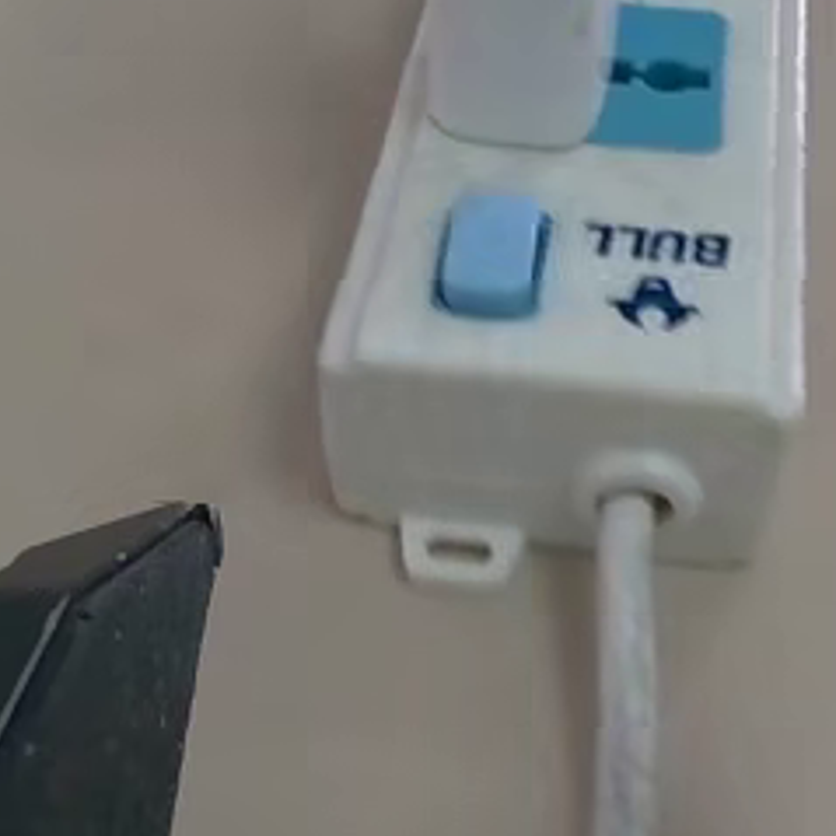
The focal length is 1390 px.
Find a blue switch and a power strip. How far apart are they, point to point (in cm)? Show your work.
Blue switch: at (498, 229), depth ≈ 16.5 cm
Power strip: at (568, 327), depth ≈ 16.0 cm
Offset in the image plane ≈ 1.5 cm
Depth offset = 16.5 − 16.0 = 0.5 cm
Total distance = √(offset in the image plane² + depth offset²) = √(1.5² + 0.5²) = 1.6 cm
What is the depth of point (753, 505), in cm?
16.9
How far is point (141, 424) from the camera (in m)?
0.196
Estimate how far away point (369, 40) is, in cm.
24.9
